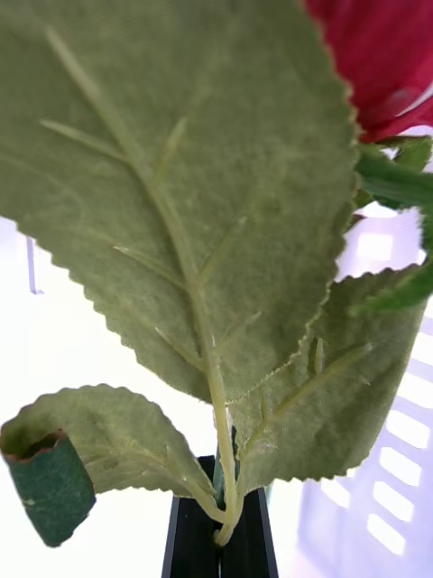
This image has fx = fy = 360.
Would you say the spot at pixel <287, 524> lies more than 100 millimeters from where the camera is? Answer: Yes
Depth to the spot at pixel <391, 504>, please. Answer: 215 millimeters
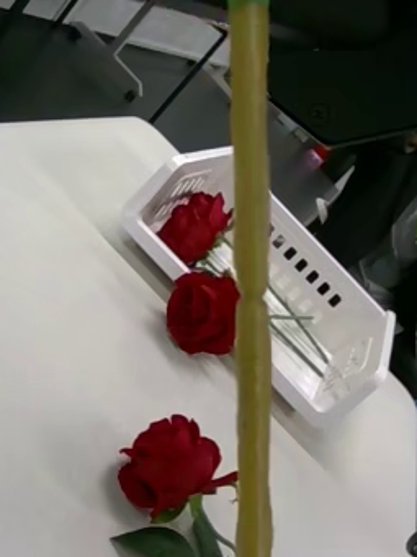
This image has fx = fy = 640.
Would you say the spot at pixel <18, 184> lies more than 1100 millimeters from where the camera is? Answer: No
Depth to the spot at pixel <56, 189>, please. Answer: 776 millimeters
